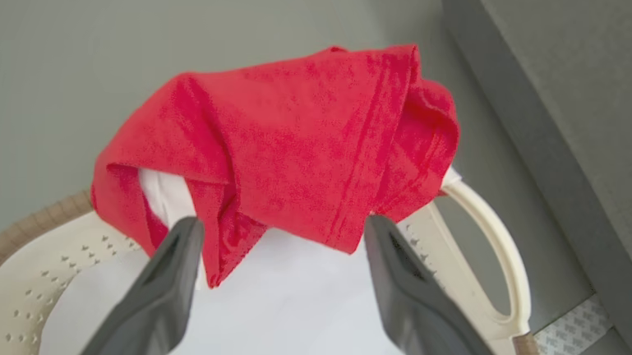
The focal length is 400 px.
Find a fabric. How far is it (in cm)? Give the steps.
Position in the image: (308, 142)
Edge pixels: (94, 207), (454, 114)
Apparent span = sqrt((454 - 94)^2 + (207 - 114)^2) = 372 px
Real span: about 20.4 cm
Distance = focal length * real span / apparent span = 400 * 20.4 / 372 = 21.9 cm
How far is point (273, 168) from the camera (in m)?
0.213
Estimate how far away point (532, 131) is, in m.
0.394
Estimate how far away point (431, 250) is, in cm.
27.8
